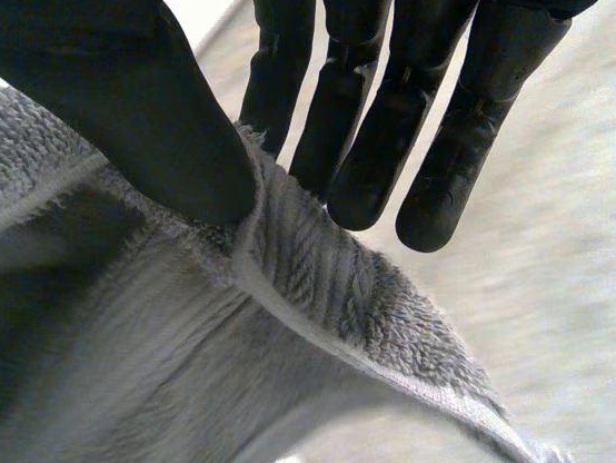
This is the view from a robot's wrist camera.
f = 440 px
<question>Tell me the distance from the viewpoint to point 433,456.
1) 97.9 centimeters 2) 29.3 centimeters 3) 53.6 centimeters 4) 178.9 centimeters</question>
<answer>3</answer>
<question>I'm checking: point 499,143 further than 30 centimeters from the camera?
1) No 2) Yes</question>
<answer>2</answer>
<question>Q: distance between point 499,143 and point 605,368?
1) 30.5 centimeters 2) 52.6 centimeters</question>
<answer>1</answer>
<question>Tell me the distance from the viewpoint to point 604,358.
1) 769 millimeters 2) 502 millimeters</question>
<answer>2</answer>
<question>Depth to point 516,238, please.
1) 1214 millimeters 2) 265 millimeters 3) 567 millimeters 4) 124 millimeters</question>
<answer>3</answer>
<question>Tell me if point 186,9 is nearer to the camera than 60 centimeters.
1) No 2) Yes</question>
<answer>1</answer>
